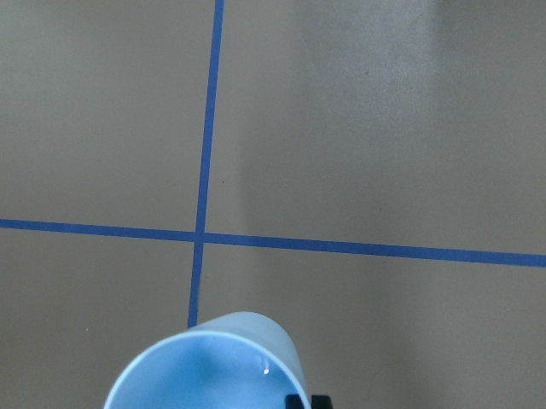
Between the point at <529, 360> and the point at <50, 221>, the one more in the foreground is the point at <529, 360>.
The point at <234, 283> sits 38 centimeters from the camera.
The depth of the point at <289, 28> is 39 centimeters.
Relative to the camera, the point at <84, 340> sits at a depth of 42 centimeters.
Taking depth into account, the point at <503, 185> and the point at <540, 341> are 13 centimeters apart.
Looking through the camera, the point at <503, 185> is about 34 centimeters away.
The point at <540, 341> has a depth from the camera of 32 centimeters.
